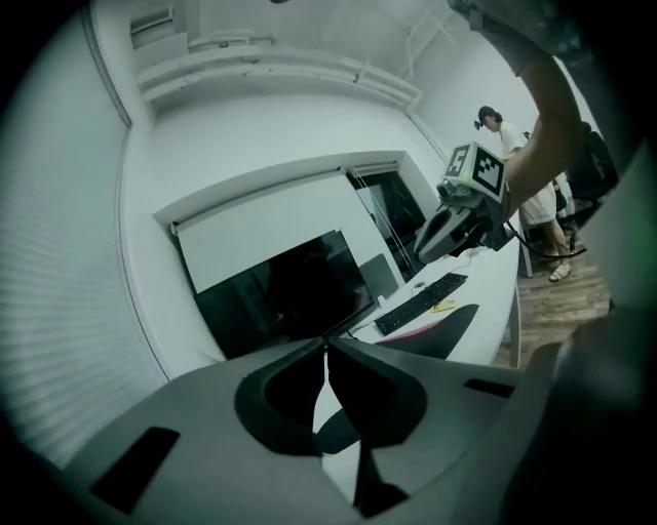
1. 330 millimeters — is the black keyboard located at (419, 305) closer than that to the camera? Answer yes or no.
No
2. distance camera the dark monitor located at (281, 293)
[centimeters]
The depth is 55.4 centimeters.
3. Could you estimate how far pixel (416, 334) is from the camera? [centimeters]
Pixel (416, 334) sits about 44.5 centimeters away.
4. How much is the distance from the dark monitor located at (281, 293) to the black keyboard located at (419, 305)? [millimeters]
That's roughly 556 millimeters.
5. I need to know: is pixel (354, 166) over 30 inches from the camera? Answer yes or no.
Yes
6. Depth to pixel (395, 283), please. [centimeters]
About 87.5 centimeters.
